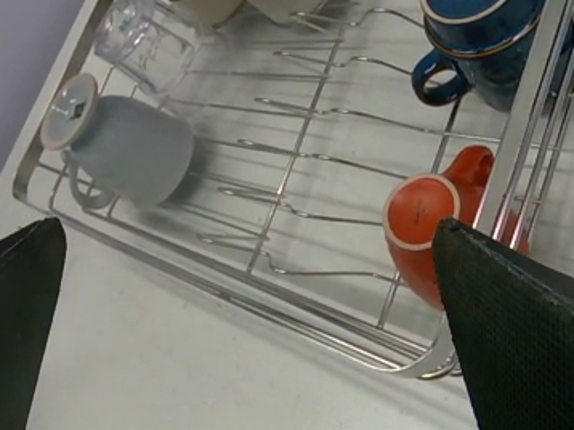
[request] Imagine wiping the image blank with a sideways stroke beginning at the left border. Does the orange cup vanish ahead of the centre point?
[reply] No.
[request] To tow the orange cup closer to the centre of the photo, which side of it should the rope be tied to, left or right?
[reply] Left.
